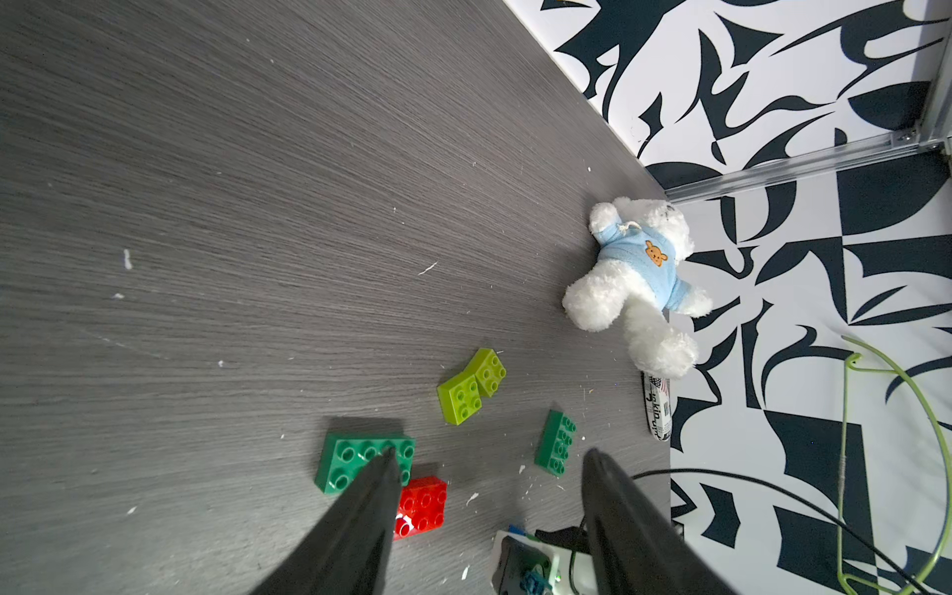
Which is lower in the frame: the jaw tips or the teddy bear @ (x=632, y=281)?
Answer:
the jaw tips
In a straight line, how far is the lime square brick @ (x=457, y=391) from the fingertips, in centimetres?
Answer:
20.3 centimetres
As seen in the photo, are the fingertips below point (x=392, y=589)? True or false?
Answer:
false
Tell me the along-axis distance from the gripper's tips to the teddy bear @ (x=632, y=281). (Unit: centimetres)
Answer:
35.8 centimetres
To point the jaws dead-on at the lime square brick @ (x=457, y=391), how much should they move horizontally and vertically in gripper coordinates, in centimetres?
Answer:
left 2.3 centimetres, down 12.1 centimetres
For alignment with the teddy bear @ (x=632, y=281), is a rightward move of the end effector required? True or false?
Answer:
true
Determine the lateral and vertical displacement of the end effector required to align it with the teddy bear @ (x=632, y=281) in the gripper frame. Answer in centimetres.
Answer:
right 20.9 centimetres, down 11.7 centimetres
